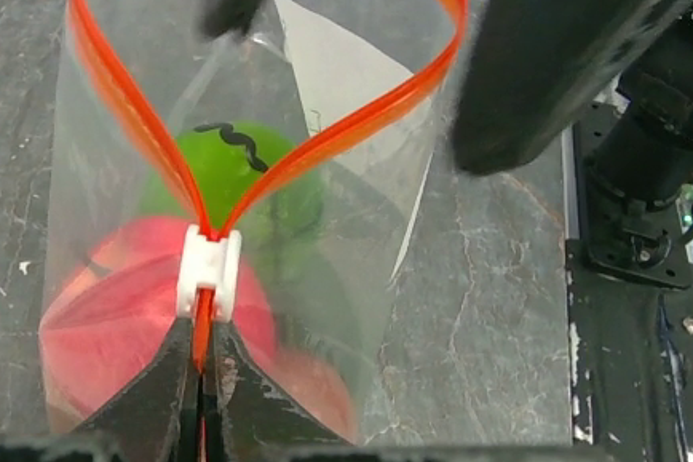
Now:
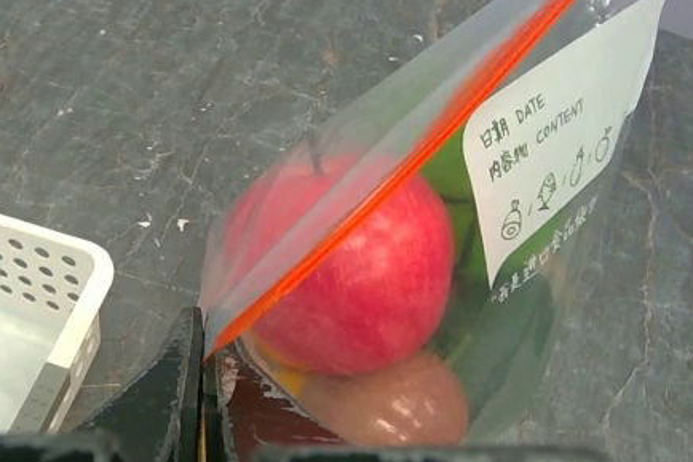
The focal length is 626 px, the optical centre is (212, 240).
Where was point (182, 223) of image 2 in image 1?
[24, 265]
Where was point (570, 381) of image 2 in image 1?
[415, 319]
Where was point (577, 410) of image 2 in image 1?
[426, 344]
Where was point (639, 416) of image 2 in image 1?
[477, 334]
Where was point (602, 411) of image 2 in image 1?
[447, 339]
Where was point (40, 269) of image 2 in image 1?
out of view
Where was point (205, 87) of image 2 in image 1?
[19, 123]
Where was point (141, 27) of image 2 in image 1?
out of view
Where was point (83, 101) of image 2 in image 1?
out of view
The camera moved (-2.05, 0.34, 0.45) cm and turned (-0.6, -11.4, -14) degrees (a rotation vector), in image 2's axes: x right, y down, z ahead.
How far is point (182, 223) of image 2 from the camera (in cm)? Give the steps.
In image 1: (24, 265)
Lens distortion: small
With the camera's turn undone = (24, 265) rotated by (0.6, 11.4, 14) degrees = (153, 228)
Disparity in x = 153 − 182 = -29 px
Pixels from centre = 153 − 212 = -59 px
Depth = (focal length × move right − pixels from centre × move ahead) ÷ disparity = (626 × (-2.05) − (-59) × 0.45) ÷ (-29) = (-1283.3 − (-26.55)) ÷ (-29) = -1256.75 ÷ (-29) = 43.3 cm
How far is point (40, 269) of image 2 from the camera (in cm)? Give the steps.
In image 1: out of view, so can't triangulate
Depth by eye ≈ 32.5 cm
